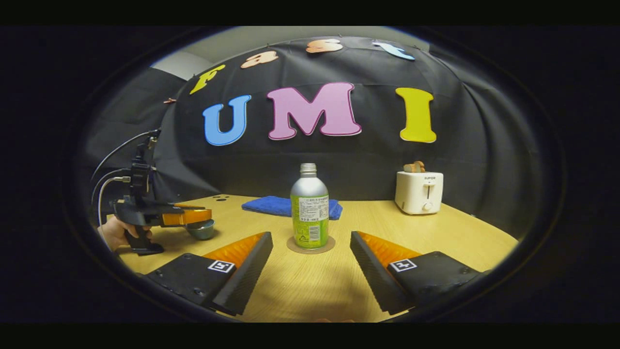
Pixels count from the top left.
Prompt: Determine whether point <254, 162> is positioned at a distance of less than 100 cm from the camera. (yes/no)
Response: yes

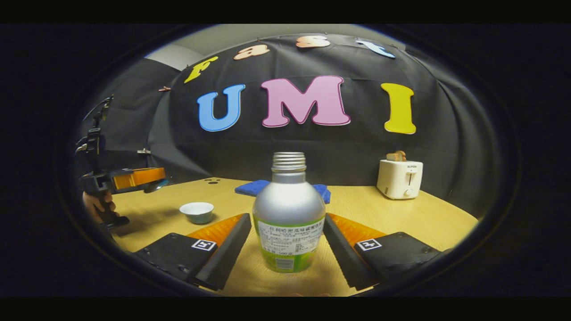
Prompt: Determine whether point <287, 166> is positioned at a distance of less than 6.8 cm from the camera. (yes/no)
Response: no

